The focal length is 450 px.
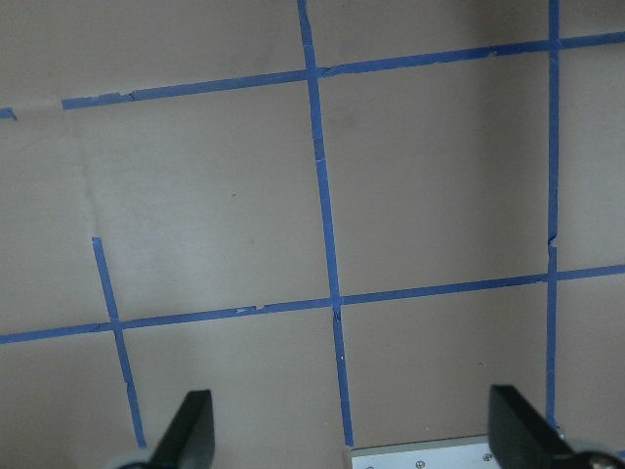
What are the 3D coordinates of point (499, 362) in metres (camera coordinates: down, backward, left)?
(0.148, -0.521, -0.212)

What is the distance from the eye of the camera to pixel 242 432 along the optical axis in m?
0.54

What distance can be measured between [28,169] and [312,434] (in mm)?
429

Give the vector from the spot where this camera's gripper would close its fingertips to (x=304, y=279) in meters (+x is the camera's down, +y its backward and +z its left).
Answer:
(-0.008, -0.335, 0.023)

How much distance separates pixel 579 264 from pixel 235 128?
1.296 feet

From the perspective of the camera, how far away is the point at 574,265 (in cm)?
49.4

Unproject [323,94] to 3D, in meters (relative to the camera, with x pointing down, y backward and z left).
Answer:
(-0.139, -0.449, -0.009)

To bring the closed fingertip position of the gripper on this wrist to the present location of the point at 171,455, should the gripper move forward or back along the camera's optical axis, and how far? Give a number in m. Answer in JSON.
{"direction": "back", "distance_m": 0.050}

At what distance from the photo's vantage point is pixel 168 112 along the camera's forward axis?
0.45 metres

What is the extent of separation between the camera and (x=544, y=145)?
46.3 cm

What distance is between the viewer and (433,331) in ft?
1.68

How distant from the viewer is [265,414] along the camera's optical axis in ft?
1.76

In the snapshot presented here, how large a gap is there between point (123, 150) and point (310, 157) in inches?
7.45

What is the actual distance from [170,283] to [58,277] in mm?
122

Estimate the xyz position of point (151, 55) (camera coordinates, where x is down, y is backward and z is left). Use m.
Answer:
(-0.174, -0.439, 0.157)

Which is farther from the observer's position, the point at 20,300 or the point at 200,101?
the point at 20,300

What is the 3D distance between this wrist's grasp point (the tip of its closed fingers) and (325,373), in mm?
377

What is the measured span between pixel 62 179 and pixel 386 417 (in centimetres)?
44.6

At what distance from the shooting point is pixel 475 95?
450mm

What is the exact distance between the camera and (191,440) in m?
0.12

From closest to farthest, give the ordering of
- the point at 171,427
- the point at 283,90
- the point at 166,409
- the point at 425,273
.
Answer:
the point at 171,427 < the point at 283,90 < the point at 425,273 < the point at 166,409

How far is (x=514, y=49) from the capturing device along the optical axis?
441 millimetres

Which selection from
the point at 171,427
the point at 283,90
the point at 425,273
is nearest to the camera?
the point at 171,427

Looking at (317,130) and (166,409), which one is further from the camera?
(166,409)

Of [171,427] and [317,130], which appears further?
[317,130]

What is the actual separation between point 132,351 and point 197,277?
0.12 meters

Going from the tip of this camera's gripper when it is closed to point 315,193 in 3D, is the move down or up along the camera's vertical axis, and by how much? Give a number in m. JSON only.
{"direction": "up", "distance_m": 0.100}
